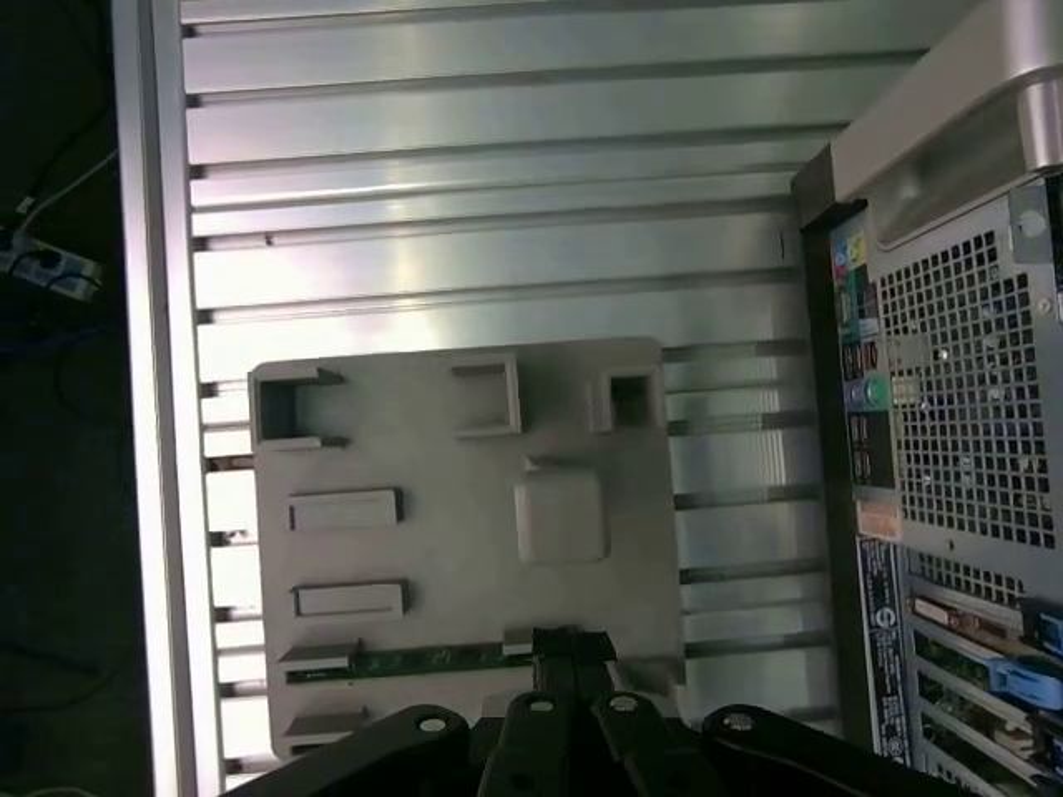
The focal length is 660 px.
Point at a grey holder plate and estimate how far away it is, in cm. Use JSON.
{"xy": [431, 565], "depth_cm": 34.1}
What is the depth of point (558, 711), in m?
0.114
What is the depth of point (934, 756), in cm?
31.6
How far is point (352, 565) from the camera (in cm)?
34.0
